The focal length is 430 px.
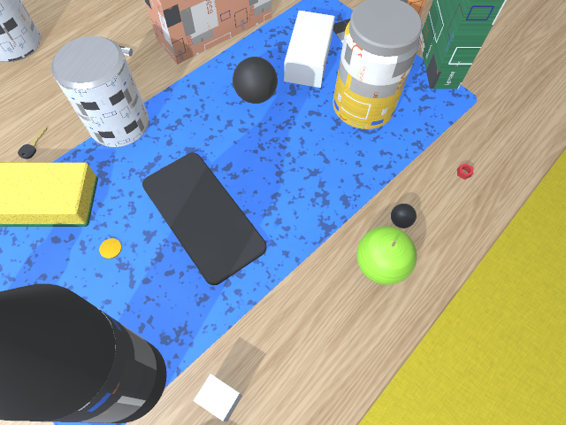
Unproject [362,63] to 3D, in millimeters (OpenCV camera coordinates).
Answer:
(83, -157, 457)

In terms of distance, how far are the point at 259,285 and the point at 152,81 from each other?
1.047 feet

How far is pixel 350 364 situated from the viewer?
0.427 metres

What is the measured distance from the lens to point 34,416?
235 mm

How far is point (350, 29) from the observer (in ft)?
1.481

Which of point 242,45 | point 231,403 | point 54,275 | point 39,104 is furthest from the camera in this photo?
point 242,45

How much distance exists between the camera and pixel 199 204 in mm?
492

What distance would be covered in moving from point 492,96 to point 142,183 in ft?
1.523

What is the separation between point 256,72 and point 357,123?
0.138 metres

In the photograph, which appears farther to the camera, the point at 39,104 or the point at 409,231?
the point at 39,104

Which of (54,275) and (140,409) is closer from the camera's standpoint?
(140,409)

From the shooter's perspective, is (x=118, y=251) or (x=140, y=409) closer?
(x=140, y=409)

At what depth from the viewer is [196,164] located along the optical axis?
51.6 cm

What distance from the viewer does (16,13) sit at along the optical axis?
1.809 feet

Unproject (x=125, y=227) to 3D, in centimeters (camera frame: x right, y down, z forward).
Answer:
(-17.7, 1.7, 48.7)

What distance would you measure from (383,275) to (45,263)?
35.6 cm

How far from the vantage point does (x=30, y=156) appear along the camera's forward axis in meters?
0.524

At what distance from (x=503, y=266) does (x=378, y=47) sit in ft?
3.227

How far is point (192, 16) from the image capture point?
0.551m

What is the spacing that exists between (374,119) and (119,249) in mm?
332

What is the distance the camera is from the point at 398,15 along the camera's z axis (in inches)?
17.75

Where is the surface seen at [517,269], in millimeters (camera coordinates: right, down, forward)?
(651, 158, 1205)

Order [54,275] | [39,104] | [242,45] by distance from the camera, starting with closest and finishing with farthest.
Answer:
[54,275]
[39,104]
[242,45]
